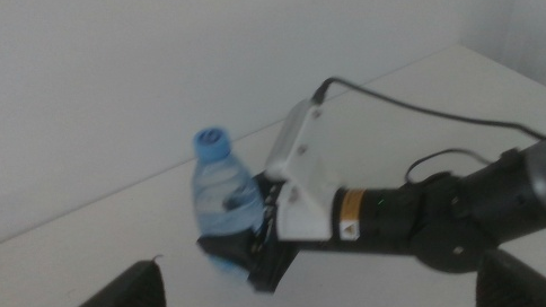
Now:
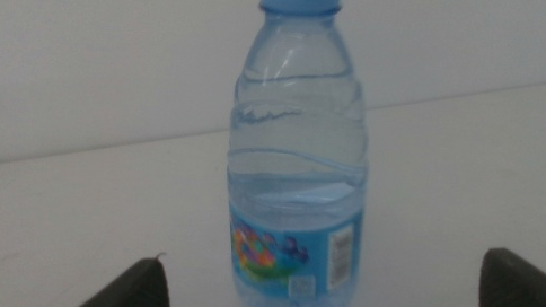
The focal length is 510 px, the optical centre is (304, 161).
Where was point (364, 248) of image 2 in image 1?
hidden
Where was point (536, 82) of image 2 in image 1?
[361, 82]
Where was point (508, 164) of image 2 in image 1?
[337, 163]
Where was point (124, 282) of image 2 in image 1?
on the gripper
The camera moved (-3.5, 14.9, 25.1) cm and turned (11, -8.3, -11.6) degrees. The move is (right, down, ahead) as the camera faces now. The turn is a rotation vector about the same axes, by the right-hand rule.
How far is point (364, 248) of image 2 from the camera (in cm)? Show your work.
Match in image 1: hidden, so can't triangulate
Depth ≈ 31.2 cm
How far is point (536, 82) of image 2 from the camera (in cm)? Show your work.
Match in image 1: (361, 82)
Lens distortion: small
With the camera's turn undone = (361, 82) rotated by (-11, 8.3, 11.6) degrees = (442, 200)
Parallax in y = 200 − 82 = 118 px
Pixels from centre = 200 − 161 = 39 px
Depth = (focal length × move down − pixels from centre × move ahead) / parallax = (510 × 14.9 − 39 × 25.1) / 118 = (7599 − 978.9) / 118 = 6620.1 / 118 = 56.1 cm
